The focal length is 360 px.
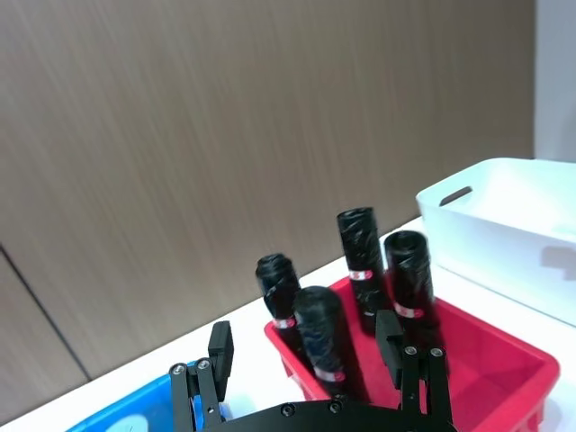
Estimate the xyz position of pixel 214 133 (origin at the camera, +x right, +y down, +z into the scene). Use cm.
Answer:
(-10.7, -11.0, 50.8)

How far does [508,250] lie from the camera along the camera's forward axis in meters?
0.419

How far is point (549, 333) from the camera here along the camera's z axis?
39.6cm

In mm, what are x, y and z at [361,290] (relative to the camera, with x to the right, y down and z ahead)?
(88, 97, 434)

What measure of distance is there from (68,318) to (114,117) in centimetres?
27.9

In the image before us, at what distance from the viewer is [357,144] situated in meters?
0.613

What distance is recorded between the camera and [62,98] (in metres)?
0.422

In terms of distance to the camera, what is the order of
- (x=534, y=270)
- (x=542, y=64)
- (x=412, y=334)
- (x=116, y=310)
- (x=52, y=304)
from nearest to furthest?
1. (x=412, y=334)
2. (x=534, y=270)
3. (x=52, y=304)
4. (x=116, y=310)
5. (x=542, y=64)

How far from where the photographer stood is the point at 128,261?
0.496m

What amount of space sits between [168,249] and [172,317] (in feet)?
0.362

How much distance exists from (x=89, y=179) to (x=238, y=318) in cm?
29.9

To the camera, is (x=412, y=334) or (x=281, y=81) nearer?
(x=412, y=334)

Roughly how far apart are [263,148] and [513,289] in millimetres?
390

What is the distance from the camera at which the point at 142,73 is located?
0.452m

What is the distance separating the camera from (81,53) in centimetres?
41.9

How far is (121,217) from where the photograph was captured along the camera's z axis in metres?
0.480

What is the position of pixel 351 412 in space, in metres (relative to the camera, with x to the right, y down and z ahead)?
(0.024, 0.077, 0.135)

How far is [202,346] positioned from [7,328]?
0.250 metres

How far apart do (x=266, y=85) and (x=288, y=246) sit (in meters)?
0.261

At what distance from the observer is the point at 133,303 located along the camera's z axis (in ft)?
1.683

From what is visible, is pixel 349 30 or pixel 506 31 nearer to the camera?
pixel 349 30

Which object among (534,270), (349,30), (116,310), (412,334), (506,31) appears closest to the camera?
(412,334)

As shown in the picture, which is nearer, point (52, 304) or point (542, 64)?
point (52, 304)
